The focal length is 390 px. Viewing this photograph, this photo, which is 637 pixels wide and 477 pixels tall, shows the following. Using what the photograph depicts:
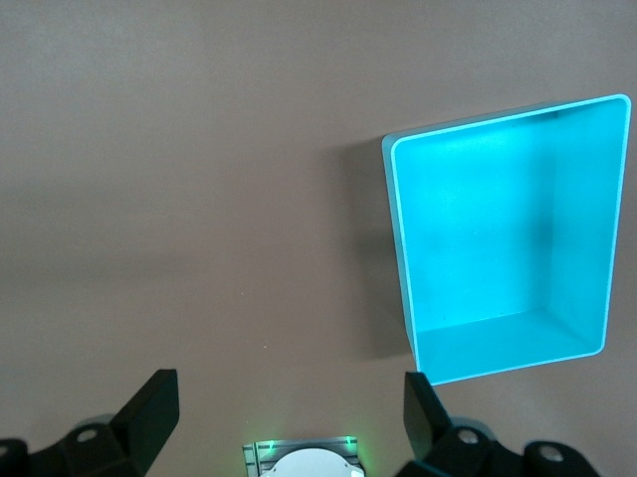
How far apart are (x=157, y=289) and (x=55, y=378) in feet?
0.75

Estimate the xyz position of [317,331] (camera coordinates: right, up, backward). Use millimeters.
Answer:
(-6, -137, -576)

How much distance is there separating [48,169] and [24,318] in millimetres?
227

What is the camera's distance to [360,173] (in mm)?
492

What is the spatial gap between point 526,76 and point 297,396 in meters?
0.56

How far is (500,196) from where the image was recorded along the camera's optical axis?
20.23 inches

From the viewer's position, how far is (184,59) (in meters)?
0.43

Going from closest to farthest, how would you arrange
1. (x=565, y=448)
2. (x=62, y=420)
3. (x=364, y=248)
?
1. (x=565, y=448)
2. (x=364, y=248)
3. (x=62, y=420)

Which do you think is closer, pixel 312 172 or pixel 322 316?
pixel 312 172

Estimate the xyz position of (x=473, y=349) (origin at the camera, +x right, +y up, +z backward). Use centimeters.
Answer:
(21.0, -15.1, -52.7)

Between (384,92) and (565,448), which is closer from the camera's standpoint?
(565,448)

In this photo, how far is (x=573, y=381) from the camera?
641 millimetres

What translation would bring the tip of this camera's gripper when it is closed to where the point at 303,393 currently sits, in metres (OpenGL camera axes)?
(-0.018, -0.186, -0.453)

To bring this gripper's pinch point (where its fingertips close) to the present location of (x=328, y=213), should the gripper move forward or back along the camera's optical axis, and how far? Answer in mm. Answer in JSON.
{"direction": "forward", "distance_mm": 345}

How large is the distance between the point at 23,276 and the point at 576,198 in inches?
29.12

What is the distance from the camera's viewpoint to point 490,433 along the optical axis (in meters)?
0.68

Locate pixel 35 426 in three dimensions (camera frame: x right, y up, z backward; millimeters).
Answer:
(-457, -300, -612)

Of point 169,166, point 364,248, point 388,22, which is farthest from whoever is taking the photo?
point 364,248

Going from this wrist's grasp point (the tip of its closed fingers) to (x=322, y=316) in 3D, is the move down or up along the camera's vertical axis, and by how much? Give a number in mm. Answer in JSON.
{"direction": "down", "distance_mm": 53}

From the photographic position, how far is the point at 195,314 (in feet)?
1.81

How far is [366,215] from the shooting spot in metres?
0.51

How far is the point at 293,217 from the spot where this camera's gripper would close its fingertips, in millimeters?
357

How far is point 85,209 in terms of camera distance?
488 millimetres

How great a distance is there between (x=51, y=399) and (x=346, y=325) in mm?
476

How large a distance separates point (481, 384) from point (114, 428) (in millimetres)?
639

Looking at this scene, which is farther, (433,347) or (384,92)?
(433,347)

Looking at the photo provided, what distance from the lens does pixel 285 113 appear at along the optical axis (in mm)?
460
